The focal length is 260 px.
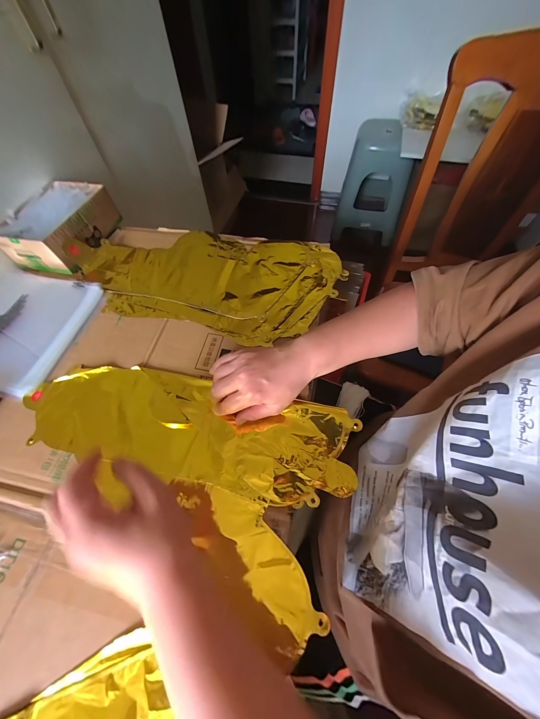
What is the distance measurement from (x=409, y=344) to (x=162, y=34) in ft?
3.797

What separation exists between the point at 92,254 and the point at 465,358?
0.624 m

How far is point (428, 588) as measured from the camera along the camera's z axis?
0.603 feet

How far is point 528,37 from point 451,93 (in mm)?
170

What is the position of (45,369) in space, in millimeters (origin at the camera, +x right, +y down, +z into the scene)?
(-336, 15, 392)

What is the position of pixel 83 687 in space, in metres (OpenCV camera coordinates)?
(-0.163, 0.287, 0.228)

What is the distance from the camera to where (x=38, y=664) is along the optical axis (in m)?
0.239

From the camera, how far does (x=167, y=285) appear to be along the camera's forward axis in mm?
512

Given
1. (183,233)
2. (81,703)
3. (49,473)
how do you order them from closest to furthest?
(81,703)
(49,473)
(183,233)

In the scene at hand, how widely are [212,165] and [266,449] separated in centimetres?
142.7

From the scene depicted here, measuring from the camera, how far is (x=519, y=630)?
0.427ft

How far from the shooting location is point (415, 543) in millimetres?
201

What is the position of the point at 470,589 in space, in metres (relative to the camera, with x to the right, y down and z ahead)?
(0.119, 0.137, 0.156)

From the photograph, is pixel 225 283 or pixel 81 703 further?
pixel 225 283

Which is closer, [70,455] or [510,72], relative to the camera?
[70,455]

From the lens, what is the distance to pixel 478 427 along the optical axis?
0.680 feet

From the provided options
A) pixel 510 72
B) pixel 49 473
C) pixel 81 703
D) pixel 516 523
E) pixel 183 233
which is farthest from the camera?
pixel 510 72

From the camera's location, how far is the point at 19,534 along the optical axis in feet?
0.956

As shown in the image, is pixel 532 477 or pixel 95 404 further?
pixel 95 404

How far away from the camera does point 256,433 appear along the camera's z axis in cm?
33.4

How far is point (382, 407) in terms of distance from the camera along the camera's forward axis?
1.750 ft

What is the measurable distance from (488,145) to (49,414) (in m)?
1.181

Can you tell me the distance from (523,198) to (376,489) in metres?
0.963
